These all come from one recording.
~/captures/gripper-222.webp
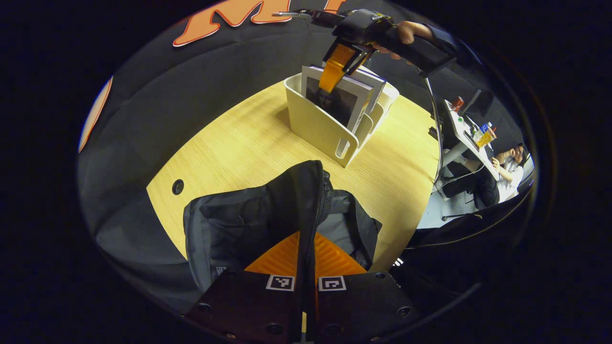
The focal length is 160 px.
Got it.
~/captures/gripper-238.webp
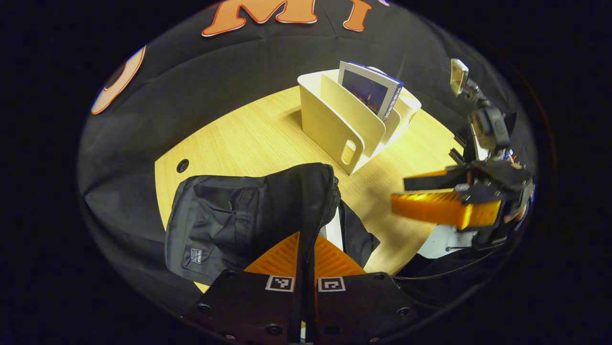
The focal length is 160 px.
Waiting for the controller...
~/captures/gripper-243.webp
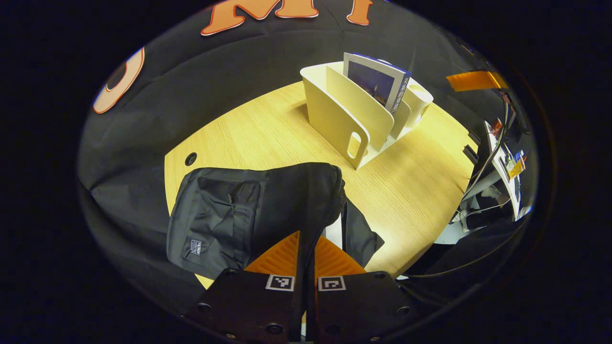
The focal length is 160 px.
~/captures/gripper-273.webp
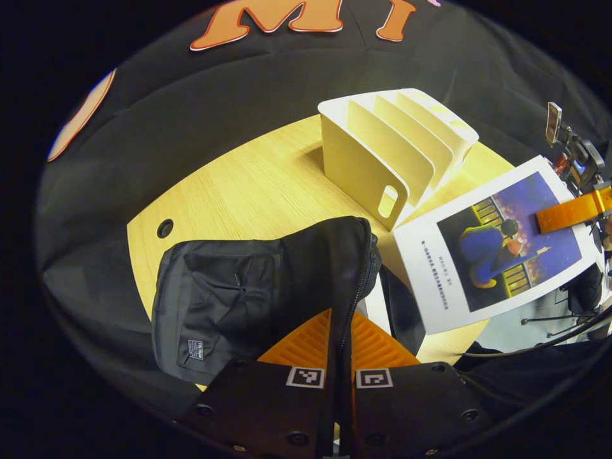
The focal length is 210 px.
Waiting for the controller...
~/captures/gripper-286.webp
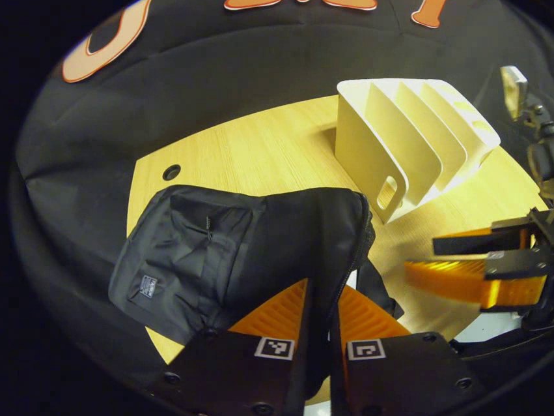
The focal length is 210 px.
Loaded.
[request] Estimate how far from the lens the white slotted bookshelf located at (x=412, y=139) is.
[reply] 278 mm
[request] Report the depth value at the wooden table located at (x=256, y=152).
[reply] 472 mm
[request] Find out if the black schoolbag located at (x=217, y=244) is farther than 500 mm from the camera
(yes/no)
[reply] No
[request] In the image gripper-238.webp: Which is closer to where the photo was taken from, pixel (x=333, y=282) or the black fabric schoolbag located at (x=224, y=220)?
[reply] Pixel (x=333, y=282)
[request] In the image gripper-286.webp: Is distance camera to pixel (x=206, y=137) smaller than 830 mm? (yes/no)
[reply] Yes
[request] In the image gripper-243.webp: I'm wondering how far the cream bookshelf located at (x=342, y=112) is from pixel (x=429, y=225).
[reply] 368 mm
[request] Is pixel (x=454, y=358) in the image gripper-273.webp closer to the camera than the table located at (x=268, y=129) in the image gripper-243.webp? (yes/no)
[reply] Yes
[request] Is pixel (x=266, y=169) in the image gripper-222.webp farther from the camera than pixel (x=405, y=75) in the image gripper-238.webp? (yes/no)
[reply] No
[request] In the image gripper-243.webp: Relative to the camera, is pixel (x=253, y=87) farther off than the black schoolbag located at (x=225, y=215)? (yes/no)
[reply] Yes
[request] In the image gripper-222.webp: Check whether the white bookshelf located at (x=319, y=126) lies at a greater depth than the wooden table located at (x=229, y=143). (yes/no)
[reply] No
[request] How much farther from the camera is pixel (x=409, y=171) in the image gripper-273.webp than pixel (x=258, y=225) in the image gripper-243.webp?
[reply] 54 mm
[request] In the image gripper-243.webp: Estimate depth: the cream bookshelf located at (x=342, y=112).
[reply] 255 mm
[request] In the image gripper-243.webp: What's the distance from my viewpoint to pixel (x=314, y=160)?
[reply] 372 mm
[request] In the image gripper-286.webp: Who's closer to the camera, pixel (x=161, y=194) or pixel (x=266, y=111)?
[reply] Pixel (x=161, y=194)
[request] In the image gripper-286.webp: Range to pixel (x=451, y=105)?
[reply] 285 mm
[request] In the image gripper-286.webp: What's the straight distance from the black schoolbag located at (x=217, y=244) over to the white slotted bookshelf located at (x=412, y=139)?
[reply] 369 mm
